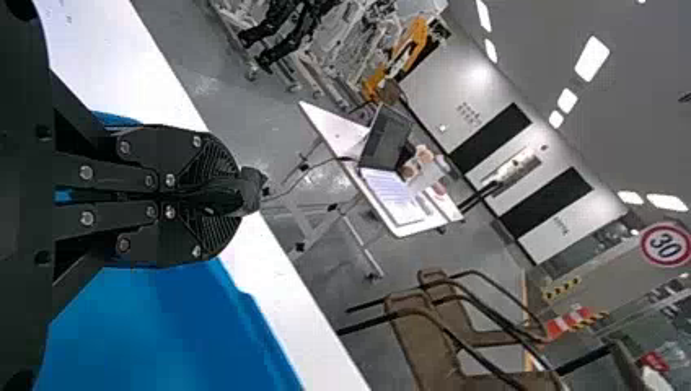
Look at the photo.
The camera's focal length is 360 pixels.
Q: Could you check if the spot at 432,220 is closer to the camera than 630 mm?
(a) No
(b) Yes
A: (a)
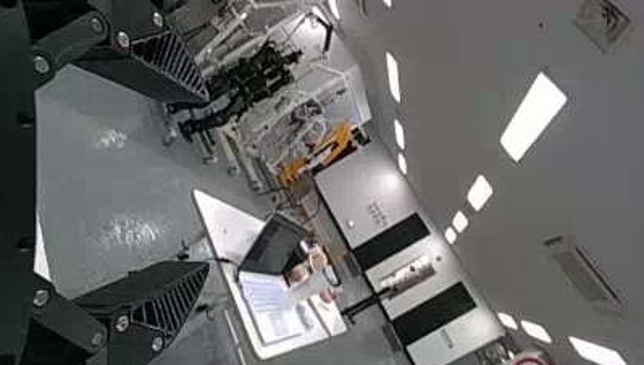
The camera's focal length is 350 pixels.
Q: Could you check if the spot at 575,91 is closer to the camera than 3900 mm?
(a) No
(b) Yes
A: (b)
